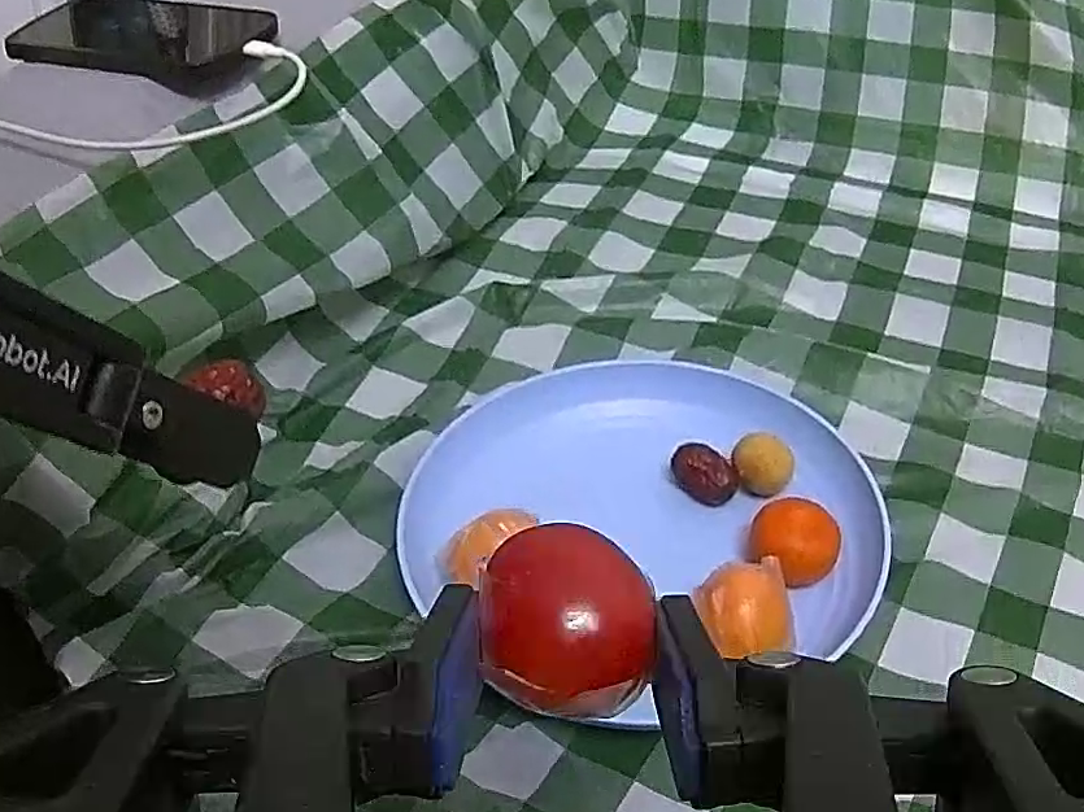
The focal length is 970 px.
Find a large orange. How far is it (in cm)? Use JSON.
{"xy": [789, 527], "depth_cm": 38.0}
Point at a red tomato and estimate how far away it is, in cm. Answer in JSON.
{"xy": [566, 609], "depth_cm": 12.8}
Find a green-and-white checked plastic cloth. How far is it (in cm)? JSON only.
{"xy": [1000, 35], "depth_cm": 61.7}
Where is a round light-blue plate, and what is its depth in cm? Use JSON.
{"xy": [574, 445], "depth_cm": 44.8}
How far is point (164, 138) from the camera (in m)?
0.44
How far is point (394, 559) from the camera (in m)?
0.39
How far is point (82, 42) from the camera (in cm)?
46.6
